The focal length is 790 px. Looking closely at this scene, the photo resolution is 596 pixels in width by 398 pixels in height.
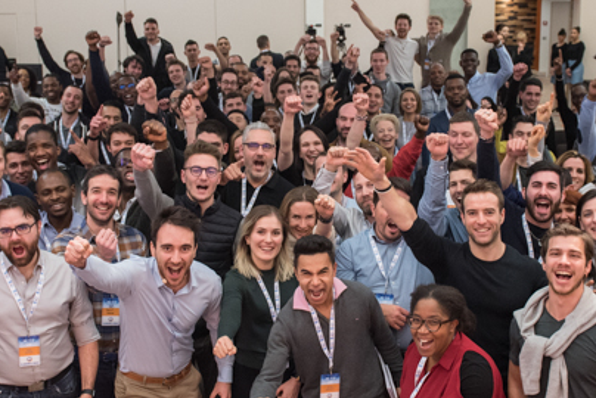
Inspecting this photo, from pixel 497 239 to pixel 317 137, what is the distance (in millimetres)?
2047

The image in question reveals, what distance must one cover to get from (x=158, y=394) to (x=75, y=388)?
1.20ft

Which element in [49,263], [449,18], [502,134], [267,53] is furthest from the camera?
[449,18]

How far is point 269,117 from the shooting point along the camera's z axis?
5.63 m

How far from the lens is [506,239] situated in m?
3.71

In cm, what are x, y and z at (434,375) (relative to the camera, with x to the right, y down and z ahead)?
(48, 62, 276)

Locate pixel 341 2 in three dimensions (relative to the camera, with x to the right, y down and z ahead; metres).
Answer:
(0.77, -3.49, 13.84)

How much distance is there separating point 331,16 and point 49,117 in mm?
7904

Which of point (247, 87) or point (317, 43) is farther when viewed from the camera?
point (317, 43)

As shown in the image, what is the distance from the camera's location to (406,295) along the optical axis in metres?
3.46

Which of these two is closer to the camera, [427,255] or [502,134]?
[427,255]

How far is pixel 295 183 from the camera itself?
16.5 feet

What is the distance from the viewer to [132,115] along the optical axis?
6471 millimetres

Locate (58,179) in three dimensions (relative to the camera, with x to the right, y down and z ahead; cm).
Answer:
(-118, -10, 391)

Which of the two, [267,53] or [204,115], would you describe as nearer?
[204,115]

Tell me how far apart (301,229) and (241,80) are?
14.9ft

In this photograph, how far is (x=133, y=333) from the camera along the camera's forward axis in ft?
10.8

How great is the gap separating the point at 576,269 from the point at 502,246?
0.58 m

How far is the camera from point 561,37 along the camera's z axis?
45.3 feet

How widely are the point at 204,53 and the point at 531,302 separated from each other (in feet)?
38.8

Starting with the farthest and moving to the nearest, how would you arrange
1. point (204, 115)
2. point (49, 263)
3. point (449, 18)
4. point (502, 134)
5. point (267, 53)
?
point (449, 18) > point (267, 53) > point (502, 134) > point (204, 115) > point (49, 263)

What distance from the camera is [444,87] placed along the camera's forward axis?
24.3 feet

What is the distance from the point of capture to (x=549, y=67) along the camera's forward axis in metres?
14.2
